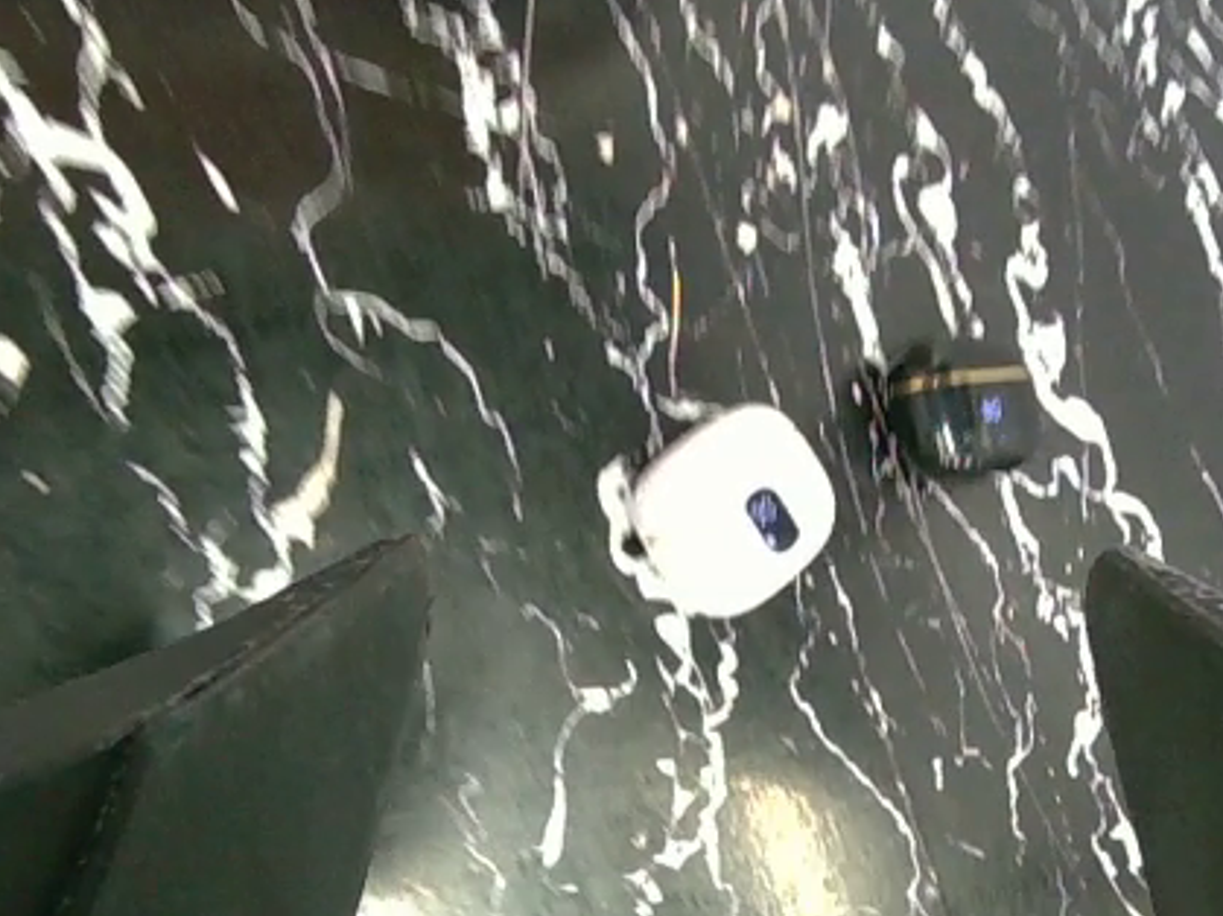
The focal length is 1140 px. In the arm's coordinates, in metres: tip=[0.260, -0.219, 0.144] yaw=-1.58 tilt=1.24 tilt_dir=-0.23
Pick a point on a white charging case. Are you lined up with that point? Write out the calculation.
White charging case: at (737, 506)
Spot straight below the gripper: (436, 658)
Offset right in the picture ~ 0.065 m
Offset up in the picture ~ 0.040 m
Picture right, in the arm's axes = (cos(yaw), sin(yaw)) = (cos(-1.58), sin(-1.58)) = (-0.009, -1.000)
Picture up, in the arm's axes = (-sin(yaw), cos(yaw)) = (1.000, -0.009)
Move = offset right * picture right + offset up * picture up = 0.065 * (-0.009, -1.000) + 0.040 * (1.000, -0.009) = (0.039, -0.065) m
Target = tip + move = (0.260, -0.219) + (0.039, -0.065) = (0.299, -0.284) m
Length of the move = sqrt(0.039**2 + (-0.065)**2) = 0.076 m
Lined up (within 0.02 m)? 0.076 >= 0.02, so no
